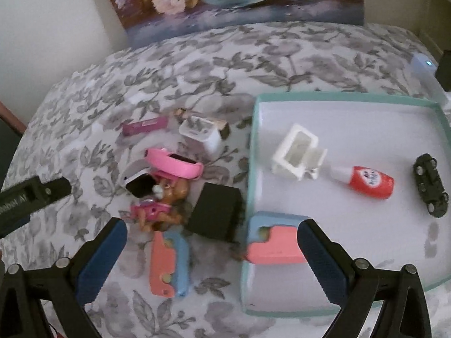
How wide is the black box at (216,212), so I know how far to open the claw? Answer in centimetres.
My estimate is 4.5 centimetres.
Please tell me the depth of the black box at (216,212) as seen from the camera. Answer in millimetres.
It's 186 millimetres away.
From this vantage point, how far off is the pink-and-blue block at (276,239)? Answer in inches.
That's 5.7 inches.
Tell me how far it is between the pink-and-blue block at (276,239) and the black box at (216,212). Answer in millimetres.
That's roughly 63 millimetres.
